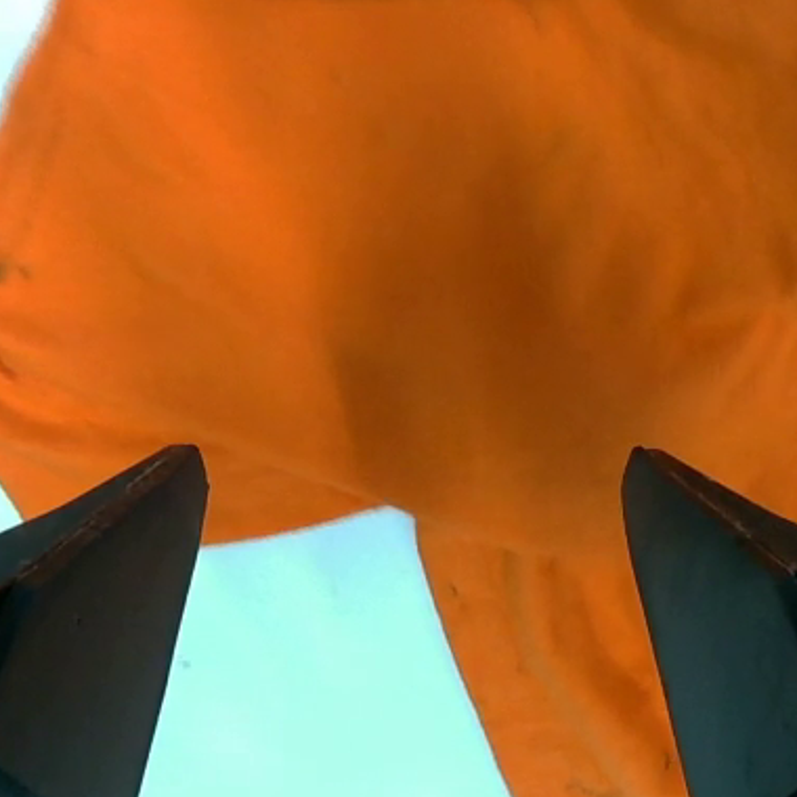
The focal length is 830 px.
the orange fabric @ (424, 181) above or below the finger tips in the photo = above
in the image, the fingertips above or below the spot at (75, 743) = above
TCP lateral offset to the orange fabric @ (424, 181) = 0.1 inches right
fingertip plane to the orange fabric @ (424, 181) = 2.6 inches
